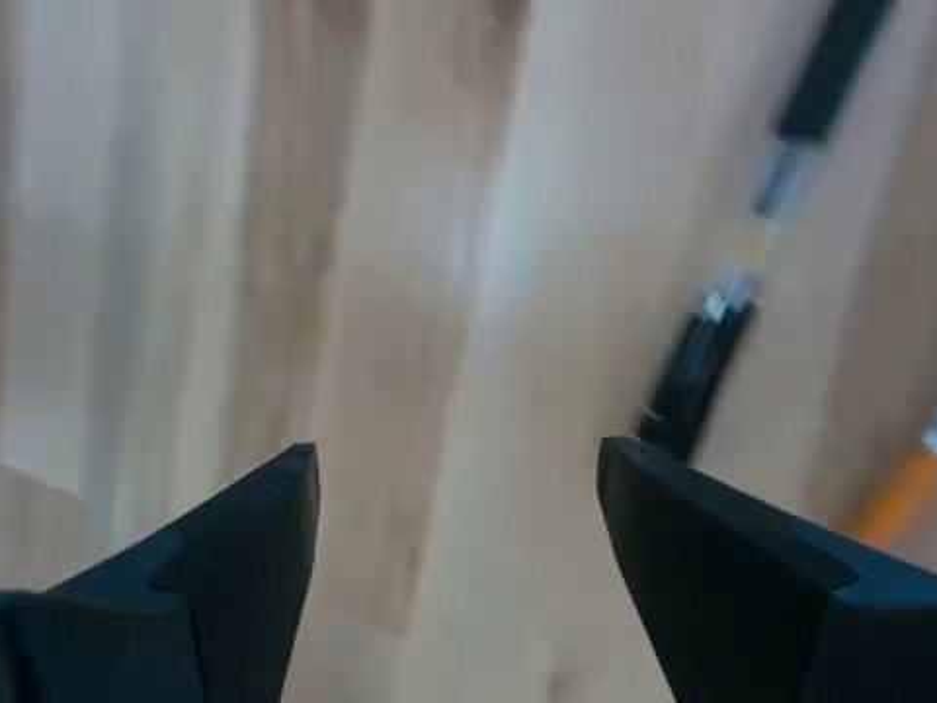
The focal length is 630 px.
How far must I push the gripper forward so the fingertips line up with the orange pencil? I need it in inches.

about 1.3 inches

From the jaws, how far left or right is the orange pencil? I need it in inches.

right by 4.3 inches

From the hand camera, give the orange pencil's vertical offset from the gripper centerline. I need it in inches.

down by 1.1 inches

